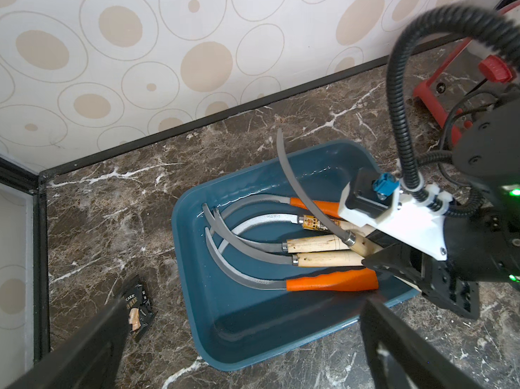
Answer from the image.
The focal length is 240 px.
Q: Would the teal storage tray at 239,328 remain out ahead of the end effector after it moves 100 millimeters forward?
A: Yes
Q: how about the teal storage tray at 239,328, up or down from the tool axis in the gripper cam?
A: Down
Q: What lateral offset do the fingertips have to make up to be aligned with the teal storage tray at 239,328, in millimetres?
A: Left by 8 millimeters
